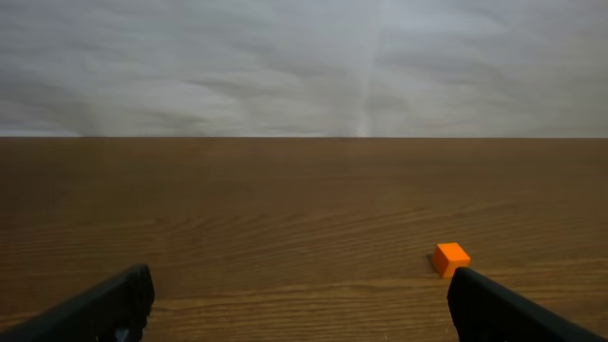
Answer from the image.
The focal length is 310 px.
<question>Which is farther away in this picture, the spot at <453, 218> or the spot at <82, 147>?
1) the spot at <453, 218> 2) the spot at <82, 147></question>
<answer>2</answer>
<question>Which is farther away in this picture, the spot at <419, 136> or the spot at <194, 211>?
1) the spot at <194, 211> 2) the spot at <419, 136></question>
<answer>2</answer>
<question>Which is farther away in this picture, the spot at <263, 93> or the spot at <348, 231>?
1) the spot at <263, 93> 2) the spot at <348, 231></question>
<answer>1</answer>
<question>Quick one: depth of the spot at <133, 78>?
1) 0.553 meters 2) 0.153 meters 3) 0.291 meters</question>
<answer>1</answer>
